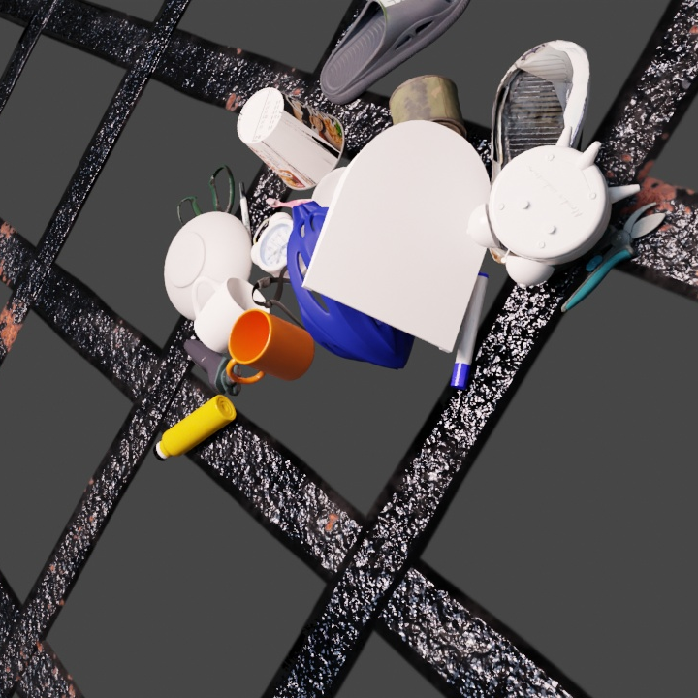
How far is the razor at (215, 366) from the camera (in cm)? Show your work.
Edges: (191, 338), (238, 394)
Physical span across the line of sight ≈ 11.0 cm
Span in pixels = sqrt((238 - 191)^2 + (394 - 338)^2) = 73 px
Focal length ≈ 890 px
Distance from the camera = focal length * physical span / span in pixels = 890 * 11.0 / 73 = 134.1 cm
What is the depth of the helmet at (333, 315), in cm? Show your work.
Edges: (293, 206), (401, 369)
Physical span across the line of sight ≈ 25.3 cm
Span in pixels = sqrt((401 - 293)^2 + (369 - 206)^2) = 196 px
Distance from the camera = focal length * physical span / span in pixels = 890 * 25.3 / 196 = 114.9 cm
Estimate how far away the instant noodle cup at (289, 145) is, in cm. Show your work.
Edges: (254, 93), (332, 171)
Physical span across the line of sight ≈ 16.1 cm
Span in pixels = sqrt((332 - 254)^2 + (171 - 93)^2) = 110 px
Distance from the camera = focal length * physical span / span in pixels = 890 * 16.1 / 110 = 130.3 cm
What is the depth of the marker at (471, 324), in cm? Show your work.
Edges: (481, 272), (456, 389)
Physical span across the line of sight ≈ 14.3 cm
Span in pixels = sqrt((481 - 456)^2 + (389 - 272)^2) = 120 px
Distance from the camera = focal length * physical span / span in pixels = 890 * 14.3 / 120 = 106.1 cm
